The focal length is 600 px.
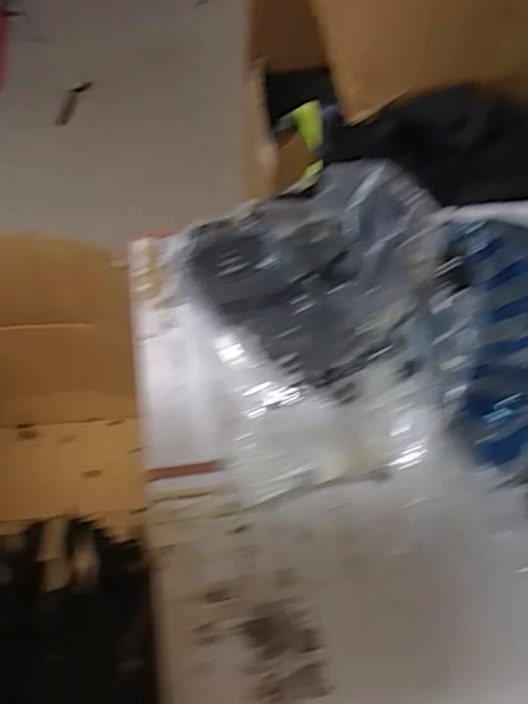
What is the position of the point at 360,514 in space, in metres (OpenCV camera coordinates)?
(0.075, 0.129, 0.445)

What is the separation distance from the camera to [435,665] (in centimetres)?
38.3

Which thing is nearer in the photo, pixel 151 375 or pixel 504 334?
pixel 504 334

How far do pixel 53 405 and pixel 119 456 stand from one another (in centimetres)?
17.3

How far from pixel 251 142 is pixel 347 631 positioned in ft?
4.512

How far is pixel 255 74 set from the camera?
138.4 centimetres

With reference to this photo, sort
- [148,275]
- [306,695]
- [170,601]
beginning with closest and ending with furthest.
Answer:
[306,695], [170,601], [148,275]

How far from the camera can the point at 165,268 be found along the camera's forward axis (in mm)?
603

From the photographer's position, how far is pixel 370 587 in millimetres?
412

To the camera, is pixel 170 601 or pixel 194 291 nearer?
pixel 170 601

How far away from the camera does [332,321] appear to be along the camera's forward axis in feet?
1.729

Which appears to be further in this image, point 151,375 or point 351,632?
point 151,375

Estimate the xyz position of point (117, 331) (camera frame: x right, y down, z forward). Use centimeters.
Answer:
(-26.4, -2.4, 113.6)

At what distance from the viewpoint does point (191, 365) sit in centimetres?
52.4

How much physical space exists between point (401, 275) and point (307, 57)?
0.993m

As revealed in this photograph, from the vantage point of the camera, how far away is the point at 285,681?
374mm

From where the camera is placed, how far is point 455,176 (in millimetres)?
836

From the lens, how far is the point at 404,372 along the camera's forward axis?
0.458 metres

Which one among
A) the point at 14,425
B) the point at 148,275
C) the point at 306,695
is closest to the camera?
the point at 306,695

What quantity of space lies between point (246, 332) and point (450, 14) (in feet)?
2.075

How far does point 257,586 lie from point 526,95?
0.925 m

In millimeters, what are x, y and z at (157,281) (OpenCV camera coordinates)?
(-98, -60, 596)

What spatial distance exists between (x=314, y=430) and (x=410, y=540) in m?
0.113
